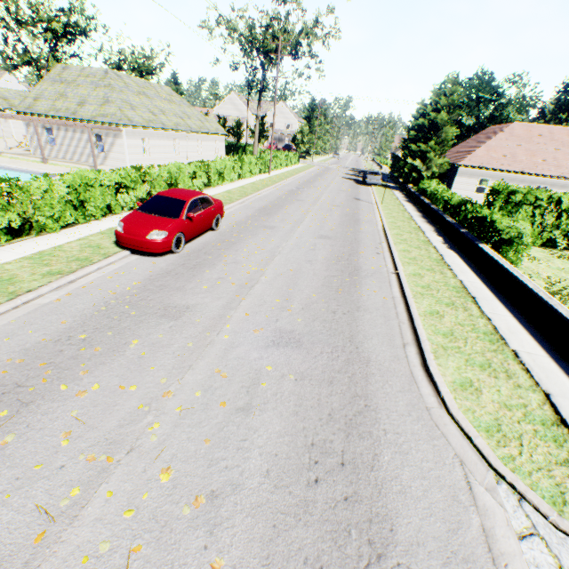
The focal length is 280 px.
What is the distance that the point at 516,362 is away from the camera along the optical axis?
20.3 ft

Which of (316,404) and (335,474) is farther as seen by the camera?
(316,404)

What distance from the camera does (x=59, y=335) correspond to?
5.56 meters

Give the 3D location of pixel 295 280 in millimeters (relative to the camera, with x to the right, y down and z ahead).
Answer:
(345, -124, 8844)

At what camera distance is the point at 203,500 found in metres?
3.32

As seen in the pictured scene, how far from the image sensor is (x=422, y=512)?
3.47m

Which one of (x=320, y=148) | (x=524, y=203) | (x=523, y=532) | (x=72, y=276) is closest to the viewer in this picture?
(x=523, y=532)

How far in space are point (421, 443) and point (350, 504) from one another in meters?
1.55

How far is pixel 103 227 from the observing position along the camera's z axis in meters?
11.0

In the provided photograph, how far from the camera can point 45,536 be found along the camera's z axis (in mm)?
2910

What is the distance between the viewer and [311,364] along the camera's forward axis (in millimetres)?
5578

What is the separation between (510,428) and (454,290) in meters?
5.42

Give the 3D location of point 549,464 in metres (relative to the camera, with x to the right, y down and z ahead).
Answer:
(3.85, 2.61, 4.12)

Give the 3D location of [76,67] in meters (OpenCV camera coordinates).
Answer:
(-19.74, -20.67, 27.05)

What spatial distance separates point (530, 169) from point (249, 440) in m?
34.9

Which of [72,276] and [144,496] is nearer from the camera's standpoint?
[144,496]

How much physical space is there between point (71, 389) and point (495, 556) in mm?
6015

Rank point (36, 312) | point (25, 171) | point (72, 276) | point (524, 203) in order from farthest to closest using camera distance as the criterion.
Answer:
point (25, 171) → point (524, 203) → point (72, 276) → point (36, 312)

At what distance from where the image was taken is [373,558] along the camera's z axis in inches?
119

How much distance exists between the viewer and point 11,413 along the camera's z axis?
13.3 ft

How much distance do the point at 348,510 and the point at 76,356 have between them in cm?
504

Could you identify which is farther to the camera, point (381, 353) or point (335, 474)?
point (381, 353)

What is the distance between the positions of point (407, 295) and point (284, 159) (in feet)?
119
